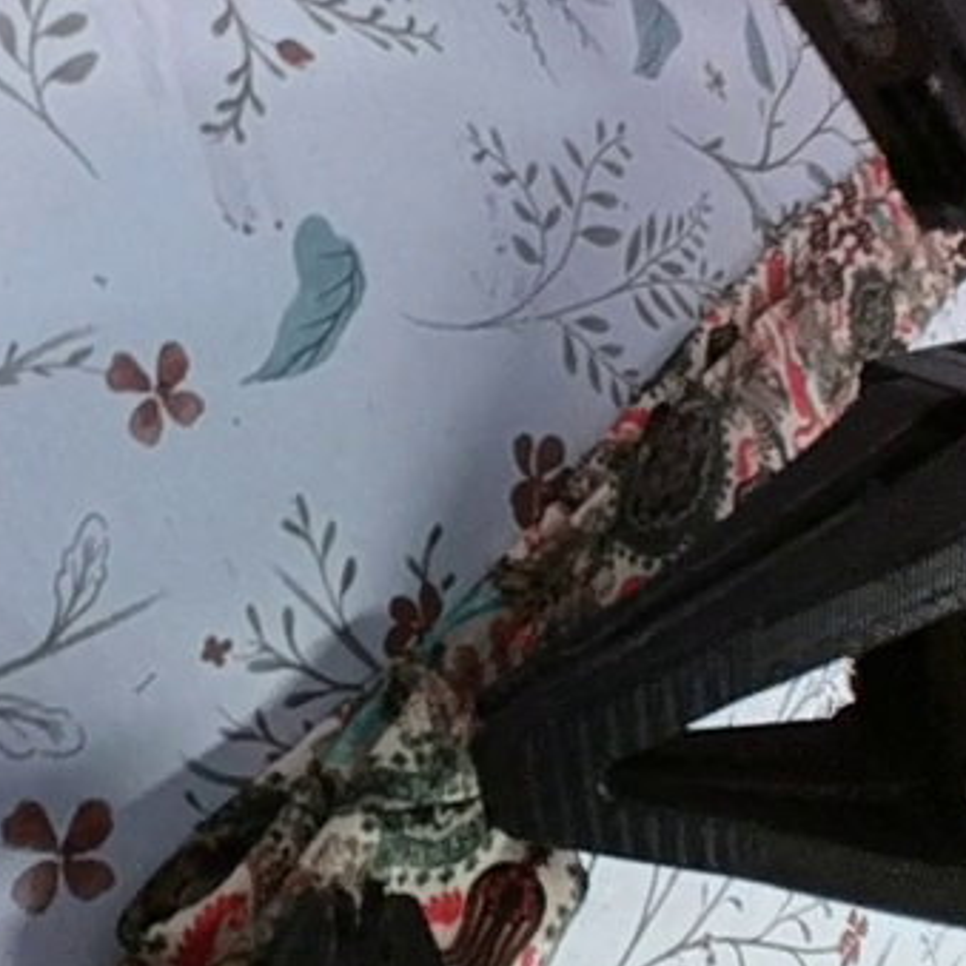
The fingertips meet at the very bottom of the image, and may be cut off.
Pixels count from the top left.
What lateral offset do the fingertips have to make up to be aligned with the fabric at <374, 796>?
0.2cm to the right, approximately.
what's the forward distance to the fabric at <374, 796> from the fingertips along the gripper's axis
1.9cm more.
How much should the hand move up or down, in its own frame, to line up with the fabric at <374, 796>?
Shift 0.2cm up to line up.
